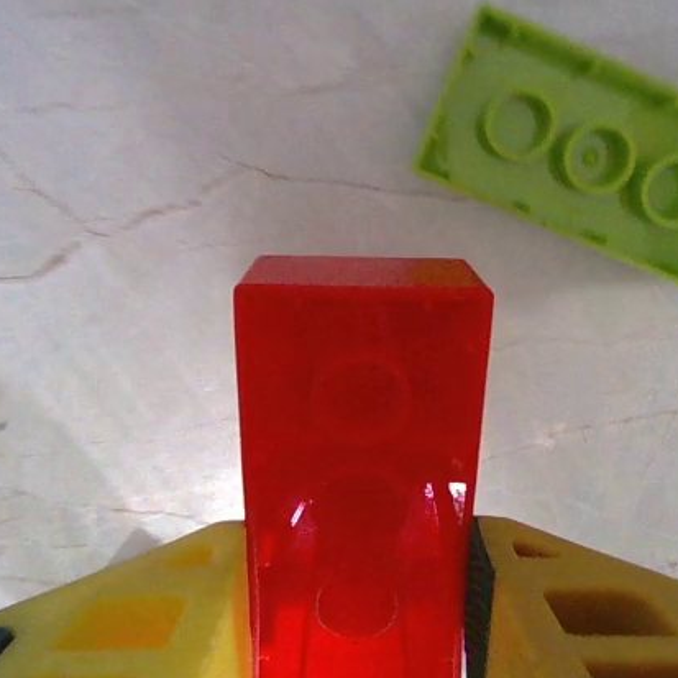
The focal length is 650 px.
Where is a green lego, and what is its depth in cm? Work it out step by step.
Position in the image: (558, 135)
Edge pixels: (569, 235), (640, 72)
Span in pixels = √((640 - 569)² + (235 - 72)²) = 178 px
Physical span ≈ 3.1 cm
Distance = focal length · physical span / span in pixels = 650 · 3.1 / 178 = 11.3 cm
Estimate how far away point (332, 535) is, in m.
0.084
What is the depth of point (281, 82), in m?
0.128
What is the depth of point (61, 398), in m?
0.145
